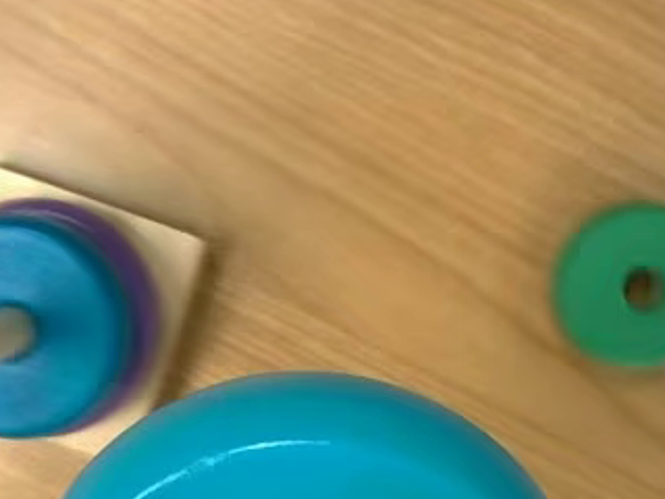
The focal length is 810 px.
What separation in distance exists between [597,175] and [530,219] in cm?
2.8

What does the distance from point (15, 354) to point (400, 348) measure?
0.449ft

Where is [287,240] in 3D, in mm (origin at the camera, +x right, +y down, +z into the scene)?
(-16, -3, 294)

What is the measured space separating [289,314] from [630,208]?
12.4cm

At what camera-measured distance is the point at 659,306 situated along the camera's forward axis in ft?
0.921

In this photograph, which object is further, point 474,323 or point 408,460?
point 474,323

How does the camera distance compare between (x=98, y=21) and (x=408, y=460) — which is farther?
(x=98, y=21)

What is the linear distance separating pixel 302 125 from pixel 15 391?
13.5 centimetres

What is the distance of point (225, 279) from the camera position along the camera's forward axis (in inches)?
11.54

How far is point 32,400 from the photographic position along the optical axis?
0.224 m

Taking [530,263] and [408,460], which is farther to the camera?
[530,263]

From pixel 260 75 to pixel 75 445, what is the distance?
14.7 cm

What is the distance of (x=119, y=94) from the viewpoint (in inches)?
11.42

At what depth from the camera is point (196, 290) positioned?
0.961 ft

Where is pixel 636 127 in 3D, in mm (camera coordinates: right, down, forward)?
(108, -43, 298)

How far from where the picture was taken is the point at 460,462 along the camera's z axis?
0.085m

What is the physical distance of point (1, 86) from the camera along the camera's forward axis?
0.288 meters

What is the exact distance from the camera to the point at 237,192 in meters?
0.293

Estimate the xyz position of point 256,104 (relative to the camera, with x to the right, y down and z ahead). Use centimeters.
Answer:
(-2.7, -5.1, 29.2)

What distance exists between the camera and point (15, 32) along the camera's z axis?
0.945ft

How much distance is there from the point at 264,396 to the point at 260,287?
20.6 centimetres
